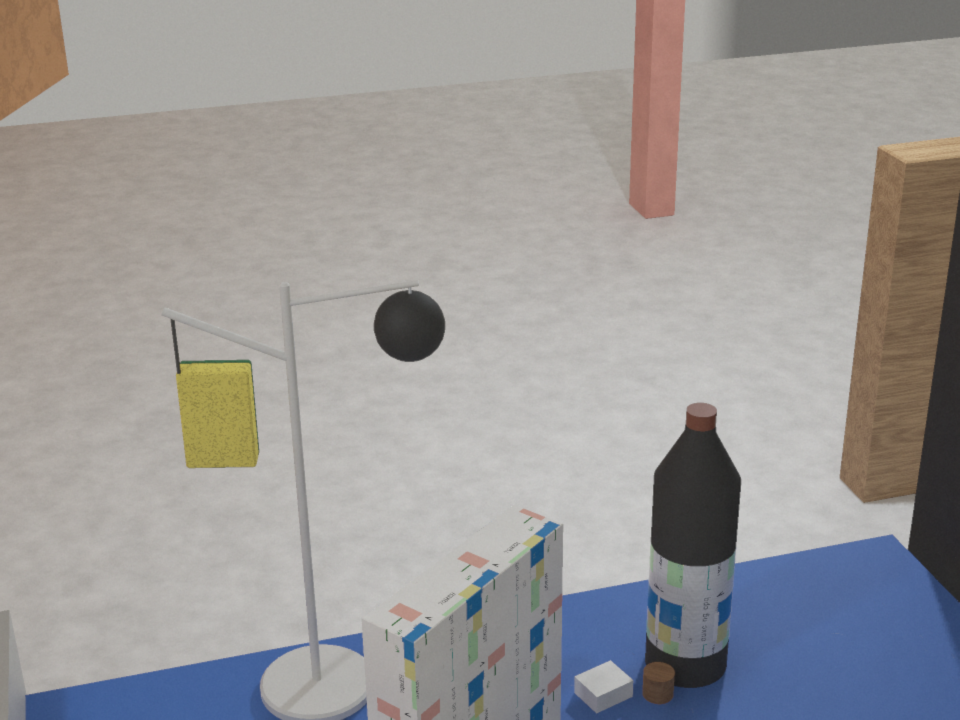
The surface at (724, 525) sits 1.43 m from the camera.
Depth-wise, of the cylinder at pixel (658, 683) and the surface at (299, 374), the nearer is the cylinder at pixel (658, 683).
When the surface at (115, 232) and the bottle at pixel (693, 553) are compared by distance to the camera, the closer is the bottle at pixel (693, 553).
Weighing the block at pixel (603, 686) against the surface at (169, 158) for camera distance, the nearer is the block at pixel (603, 686).
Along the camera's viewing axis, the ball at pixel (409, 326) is 1.29 m out.
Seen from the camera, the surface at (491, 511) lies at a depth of 2.94 m.
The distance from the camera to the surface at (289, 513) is 2.95 m.
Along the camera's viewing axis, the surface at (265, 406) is 3.36 m out.
